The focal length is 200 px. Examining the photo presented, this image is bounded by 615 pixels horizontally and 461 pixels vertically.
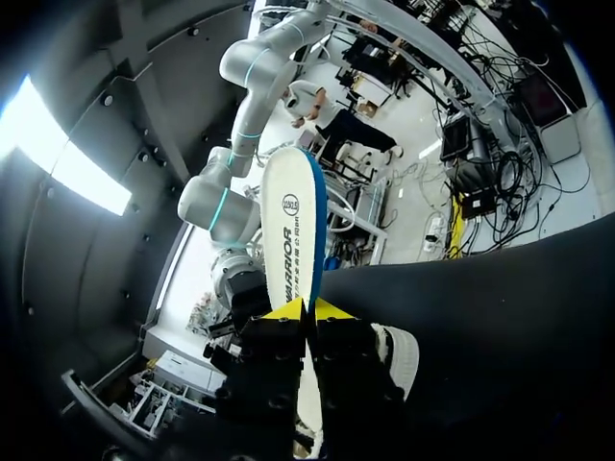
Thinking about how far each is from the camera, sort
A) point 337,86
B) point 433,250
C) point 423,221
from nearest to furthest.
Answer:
point 433,250, point 423,221, point 337,86

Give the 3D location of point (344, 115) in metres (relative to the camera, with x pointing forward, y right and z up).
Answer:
(1.841, 0.357, 1.131)

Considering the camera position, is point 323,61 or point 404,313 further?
point 323,61

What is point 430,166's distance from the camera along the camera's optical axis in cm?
141.8

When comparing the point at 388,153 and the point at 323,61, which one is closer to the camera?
the point at 388,153

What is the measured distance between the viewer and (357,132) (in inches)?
77.74

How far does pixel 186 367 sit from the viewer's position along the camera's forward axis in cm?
271.3

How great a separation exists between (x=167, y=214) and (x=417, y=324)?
15.964 ft

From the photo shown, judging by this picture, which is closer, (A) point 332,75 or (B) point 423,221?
(B) point 423,221

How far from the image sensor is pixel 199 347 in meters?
3.464

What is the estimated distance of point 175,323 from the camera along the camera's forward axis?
3.605 meters

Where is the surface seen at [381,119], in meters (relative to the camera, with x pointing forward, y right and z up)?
(3.040, 1.263, 1.864)

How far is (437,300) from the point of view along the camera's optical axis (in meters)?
0.181

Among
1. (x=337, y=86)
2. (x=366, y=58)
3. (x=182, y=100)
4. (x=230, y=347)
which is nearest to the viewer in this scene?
(x=366, y=58)

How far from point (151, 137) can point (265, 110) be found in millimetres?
2988

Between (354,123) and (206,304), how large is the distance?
4.521 m

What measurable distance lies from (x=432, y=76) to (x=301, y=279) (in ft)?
3.234

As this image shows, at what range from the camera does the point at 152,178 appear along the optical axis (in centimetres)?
281.6

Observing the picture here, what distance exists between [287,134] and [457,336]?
549.5 centimetres

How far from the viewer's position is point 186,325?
3694 mm

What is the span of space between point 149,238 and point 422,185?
476.6cm

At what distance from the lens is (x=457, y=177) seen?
0.775 meters

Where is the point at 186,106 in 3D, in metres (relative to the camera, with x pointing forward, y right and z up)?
(2.676, -2.193, 2.153)
